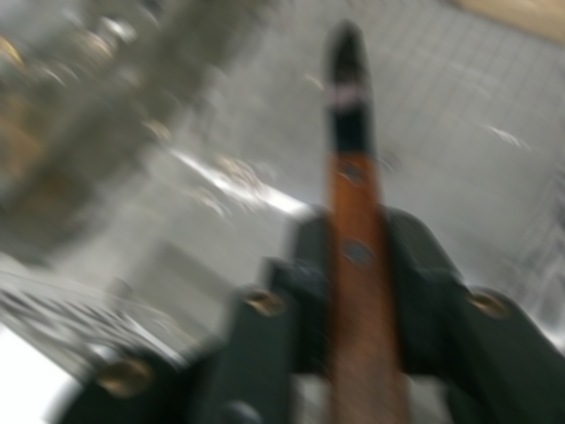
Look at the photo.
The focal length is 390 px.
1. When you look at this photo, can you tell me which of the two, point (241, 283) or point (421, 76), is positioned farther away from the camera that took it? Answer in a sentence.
Comparing how far point (241, 283) and point (421, 76) are from the camera, the farther is point (421, 76).
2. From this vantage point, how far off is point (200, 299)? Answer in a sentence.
The range from the camera to point (200, 299) is 7.0 inches.
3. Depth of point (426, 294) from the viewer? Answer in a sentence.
Point (426, 294) sits 2.6 inches from the camera.
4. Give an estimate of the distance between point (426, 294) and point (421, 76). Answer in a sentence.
Going straight from point (426, 294) to point (421, 76) covers 6.8 inches.
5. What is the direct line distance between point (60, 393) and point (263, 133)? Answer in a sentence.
The straight-line distance between point (60, 393) and point (263, 133) is 5.8 inches.
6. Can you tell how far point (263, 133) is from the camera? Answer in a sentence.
The distance between the camera and point (263, 133) comes out to 8.0 inches.
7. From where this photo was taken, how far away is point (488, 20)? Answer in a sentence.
The camera sees point (488, 20) at a depth of 8.4 inches.
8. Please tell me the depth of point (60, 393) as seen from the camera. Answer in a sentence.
The photo places point (60, 393) at a depth of 6.7 inches.
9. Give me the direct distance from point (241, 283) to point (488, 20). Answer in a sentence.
From point (241, 283) to point (488, 20) it is 8.0 inches.
